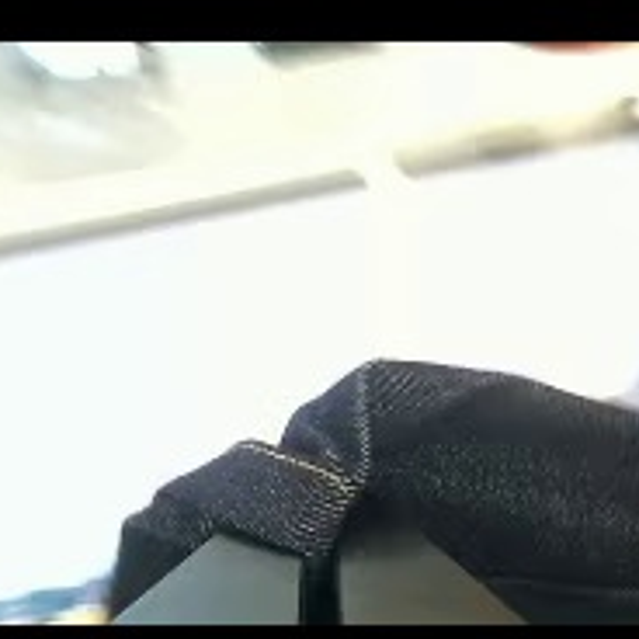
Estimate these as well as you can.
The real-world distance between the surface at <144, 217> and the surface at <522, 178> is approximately 19.6 inches.
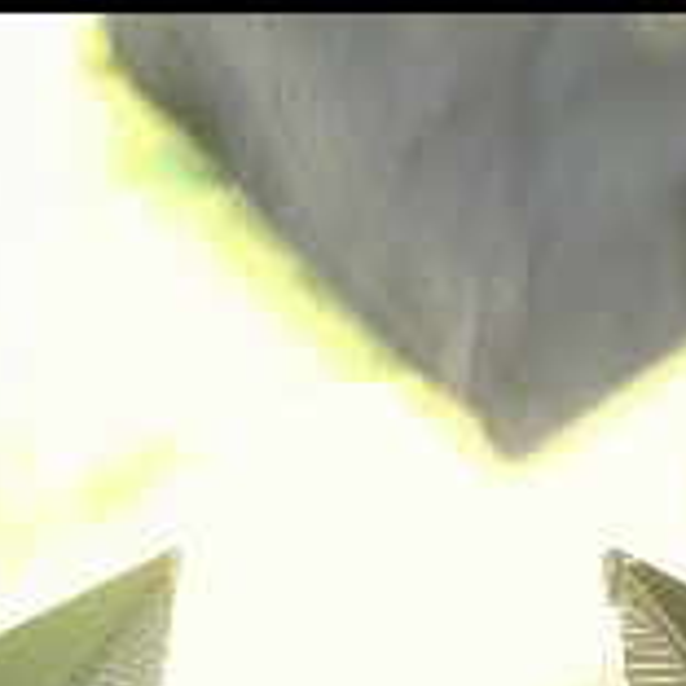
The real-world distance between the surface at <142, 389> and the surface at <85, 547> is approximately 1.9 inches.
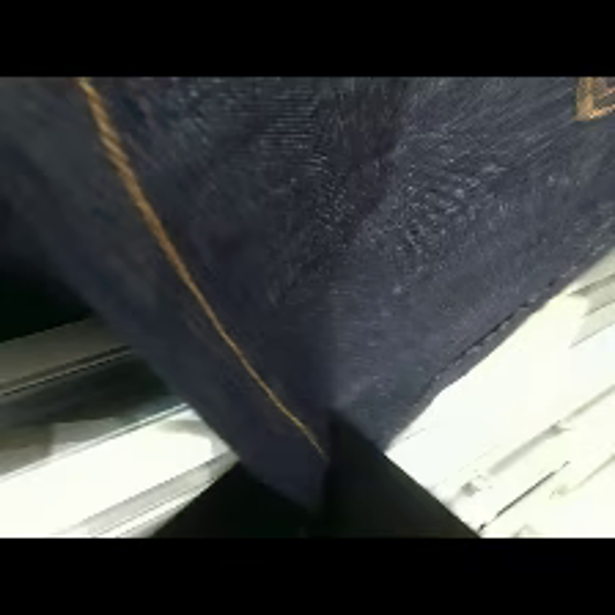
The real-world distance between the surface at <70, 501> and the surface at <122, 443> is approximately 0.7 inches.
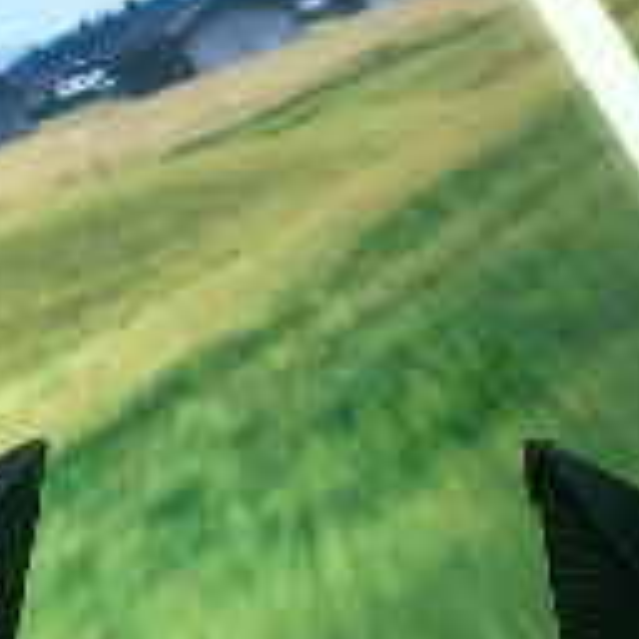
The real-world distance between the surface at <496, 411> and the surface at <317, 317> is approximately 3.5 inches.
